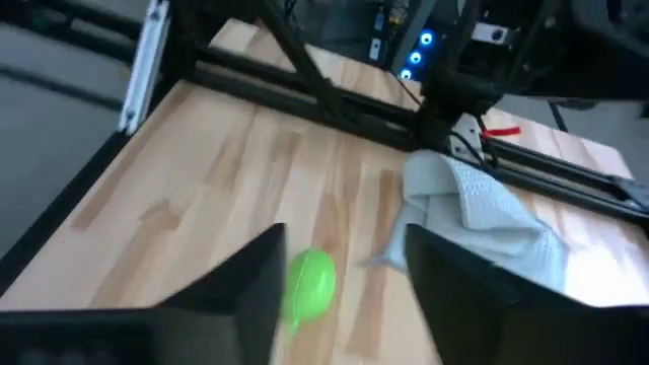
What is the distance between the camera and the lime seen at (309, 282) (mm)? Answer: 288 mm
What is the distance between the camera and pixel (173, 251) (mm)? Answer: 313 mm
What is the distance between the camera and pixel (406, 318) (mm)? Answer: 329 mm
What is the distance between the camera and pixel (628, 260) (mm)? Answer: 452 mm
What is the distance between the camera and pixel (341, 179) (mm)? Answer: 415 mm
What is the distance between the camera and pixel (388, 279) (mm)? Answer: 350 mm
